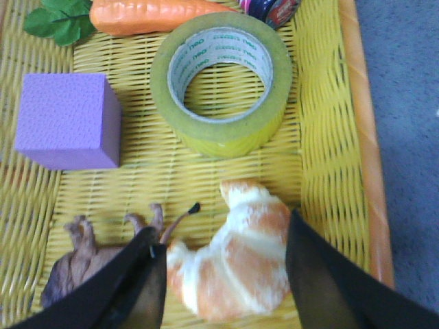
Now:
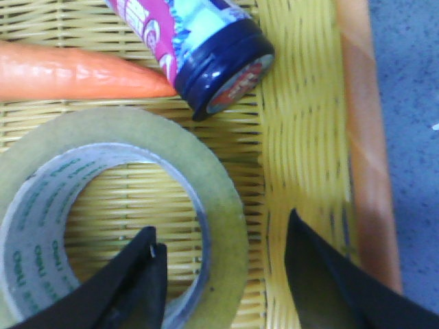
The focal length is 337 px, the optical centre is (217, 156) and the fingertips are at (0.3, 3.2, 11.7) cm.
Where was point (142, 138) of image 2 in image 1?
[236, 23]
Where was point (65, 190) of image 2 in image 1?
[188, 69]
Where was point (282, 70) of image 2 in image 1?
[306, 3]
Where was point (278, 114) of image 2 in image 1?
[305, 28]
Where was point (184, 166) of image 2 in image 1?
[258, 34]
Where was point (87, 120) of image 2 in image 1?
[209, 18]
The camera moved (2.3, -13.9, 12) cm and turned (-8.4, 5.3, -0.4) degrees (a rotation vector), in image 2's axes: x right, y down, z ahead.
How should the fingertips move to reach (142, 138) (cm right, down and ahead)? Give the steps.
In image 1: (236, 23)
Lens distortion: small
With the camera's turn undone = (236, 23) rotated by (8.4, -5.3, 0.4) degrees = (206, -38)
Shift in y = -38 - 138 = -176 px
Pixels from centre = -38 - 156 = -194 px
Depth = (focal length * move down - pixels from centre * move ahead) / shift = (337 * (-13.9) - (-194) * 12) / (-176) = (-4684.3 - (-2328)) / (-176) = -2356.3 / (-176) = 13.4 cm
Right of the camera = (x - centre x) * depth / focal length = (142 - 217) * 13.4 / 337 = -3.0 cm
Down from the camera = (y - centre y) * depth / focal length = (138 - 156) * 13.4 / 337 = -0.7 cm
Offset = (right, down, depth) - fingertips = (-3.0, -0.7, 13.4) - (0.3, 3.2, 11.7) = (-3.3, -3.9, 1.7) cm
Between the fingers? no
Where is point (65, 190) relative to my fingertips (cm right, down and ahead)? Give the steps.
In image 1: (188, 69)
Lens distortion: small
With the camera's turn undone = (188, 69) rotated by (8.4, -5.3, 0.4) degrees = (155, 12)
Shift in y = 12 - 190 = -178 px
Pixels from centre = 12 - 156 = -144 px
Depth = (focal length * move down - pixels from centre * move ahead) / shift = (337 * (-13.9) - (-144) * 12) / (-178) = (-4684.3 - (-1728)) / (-178) = -2956.3 / (-178) = 16.6 cm
Right of the camera = (x - centre x) * depth / focal length = (65 - 217) * 16.6 / 337 = -7.5 cm
Down from the camera = (y - centre y) * depth / focal length = (190 - 156) * 16.6 / 337 = 1.7 cm
Offset = (right, down, depth) - fingertips = (-7.5, 1.7, 16.6) - (0.3, 3.2, 11.7) = (-7.8, -1.5, 4.9) cm
Between the fingers? no
